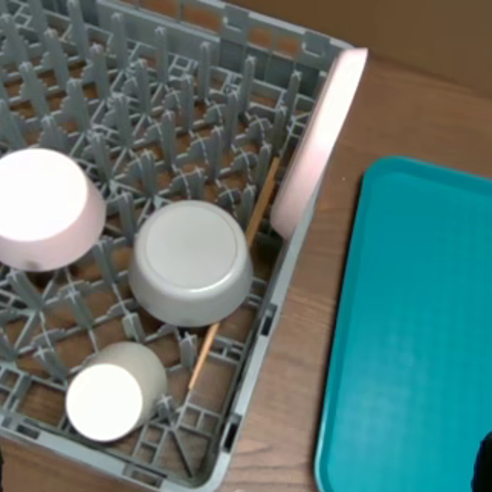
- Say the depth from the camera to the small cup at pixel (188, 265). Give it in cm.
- approx. 42.7 cm
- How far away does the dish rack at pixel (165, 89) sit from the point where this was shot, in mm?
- approx. 601 mm
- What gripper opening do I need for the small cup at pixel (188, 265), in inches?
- approx. 4.1 in
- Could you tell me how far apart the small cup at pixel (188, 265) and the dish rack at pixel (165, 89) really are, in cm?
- approx. 28.2 cm
